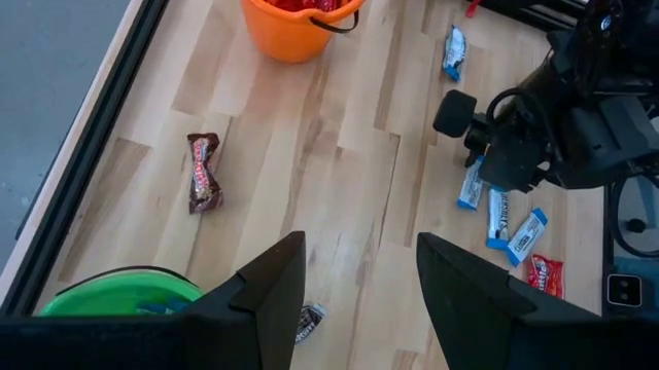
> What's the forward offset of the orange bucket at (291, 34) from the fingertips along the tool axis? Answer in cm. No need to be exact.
32 centimeters
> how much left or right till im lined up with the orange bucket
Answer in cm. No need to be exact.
left 6 centimeters
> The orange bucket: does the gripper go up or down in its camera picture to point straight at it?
up
